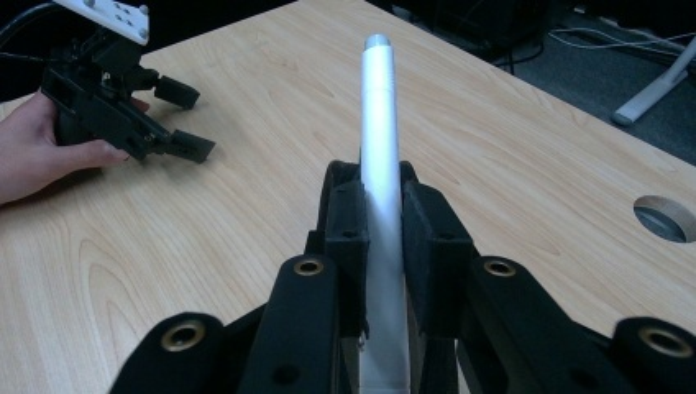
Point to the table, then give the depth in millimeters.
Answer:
(511,164), 345 millimeters

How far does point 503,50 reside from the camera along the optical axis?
161.7 centimetres

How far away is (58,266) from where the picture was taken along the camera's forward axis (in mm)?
276

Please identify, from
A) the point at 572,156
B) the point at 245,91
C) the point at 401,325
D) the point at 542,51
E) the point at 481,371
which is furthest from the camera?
the point at 542,51

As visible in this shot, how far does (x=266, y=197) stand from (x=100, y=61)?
0.16 metres

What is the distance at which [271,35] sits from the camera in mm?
499

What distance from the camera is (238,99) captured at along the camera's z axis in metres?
0.41

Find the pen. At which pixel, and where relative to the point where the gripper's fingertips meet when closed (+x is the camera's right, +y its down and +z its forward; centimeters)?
(381,164), offset (0.2, -1.7, 0.1)

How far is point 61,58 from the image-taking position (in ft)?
0.89

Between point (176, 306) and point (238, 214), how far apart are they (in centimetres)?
8.7

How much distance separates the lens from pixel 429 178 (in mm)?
333

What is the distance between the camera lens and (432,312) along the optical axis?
0.259 ft

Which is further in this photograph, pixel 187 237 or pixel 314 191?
pixel 314 191

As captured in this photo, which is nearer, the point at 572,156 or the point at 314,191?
the point at 314,191

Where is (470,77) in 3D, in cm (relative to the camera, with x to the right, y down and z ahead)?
(15.1, -14.5, 43.6)

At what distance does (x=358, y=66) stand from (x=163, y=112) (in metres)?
0.24

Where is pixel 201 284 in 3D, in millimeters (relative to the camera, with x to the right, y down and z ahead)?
(-110, 66, 267)

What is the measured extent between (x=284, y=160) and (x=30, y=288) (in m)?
0.22

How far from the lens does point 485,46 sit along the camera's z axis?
1614 mm
